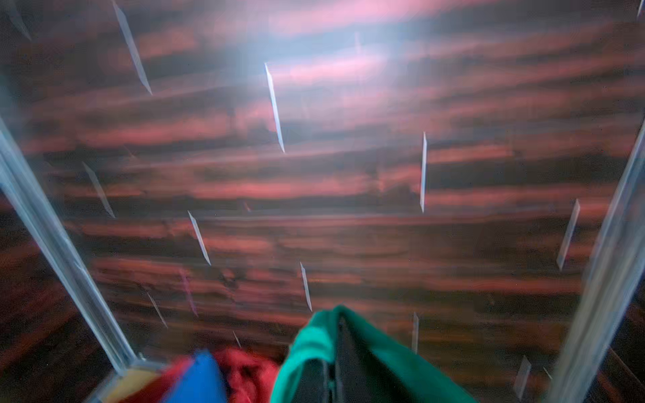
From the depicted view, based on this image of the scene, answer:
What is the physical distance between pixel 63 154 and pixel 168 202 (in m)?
0.24

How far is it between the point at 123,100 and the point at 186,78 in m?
0.14

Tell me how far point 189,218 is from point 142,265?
21.9 cm

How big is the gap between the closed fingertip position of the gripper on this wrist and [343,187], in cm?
27.3

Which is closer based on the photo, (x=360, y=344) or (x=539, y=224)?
(x=360, y=344)

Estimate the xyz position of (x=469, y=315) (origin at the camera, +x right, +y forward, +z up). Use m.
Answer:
(0.256, 0.398, -0.195)

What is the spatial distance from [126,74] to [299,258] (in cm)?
40.3

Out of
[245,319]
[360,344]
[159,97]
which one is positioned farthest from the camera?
[245,319]

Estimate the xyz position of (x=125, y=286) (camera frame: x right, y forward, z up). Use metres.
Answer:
(-0.518, 0.588, -0.217)

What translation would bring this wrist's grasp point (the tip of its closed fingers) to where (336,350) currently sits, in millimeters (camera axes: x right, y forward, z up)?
(5, -18, 2)

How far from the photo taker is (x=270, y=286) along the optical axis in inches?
18.59

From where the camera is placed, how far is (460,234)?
13.70 inches

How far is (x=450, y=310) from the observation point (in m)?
0.40

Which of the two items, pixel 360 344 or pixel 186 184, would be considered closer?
pixel 360 344

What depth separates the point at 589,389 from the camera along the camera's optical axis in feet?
1.19

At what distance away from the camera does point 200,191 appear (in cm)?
41.9

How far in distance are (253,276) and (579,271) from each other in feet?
1.79

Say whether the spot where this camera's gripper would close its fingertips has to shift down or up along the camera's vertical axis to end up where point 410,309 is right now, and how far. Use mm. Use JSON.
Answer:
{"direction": "down", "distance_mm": 145}

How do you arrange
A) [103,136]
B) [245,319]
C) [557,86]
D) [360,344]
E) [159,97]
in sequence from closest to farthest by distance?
[360,344]
[557,86]
[159,97]
[103,136]
[245,319]

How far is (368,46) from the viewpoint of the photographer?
279mm

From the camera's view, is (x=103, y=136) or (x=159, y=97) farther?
(x=103, y=136)

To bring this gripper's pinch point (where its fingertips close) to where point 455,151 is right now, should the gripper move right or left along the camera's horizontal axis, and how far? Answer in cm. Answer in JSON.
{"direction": "right", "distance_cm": 17.8}

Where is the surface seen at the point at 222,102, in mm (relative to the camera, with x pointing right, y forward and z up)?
(-154, 344, 135)

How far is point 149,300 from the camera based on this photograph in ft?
1.94

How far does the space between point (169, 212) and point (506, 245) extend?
0.60 meters

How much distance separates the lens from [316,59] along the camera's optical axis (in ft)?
0.97

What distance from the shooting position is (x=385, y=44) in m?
0.28
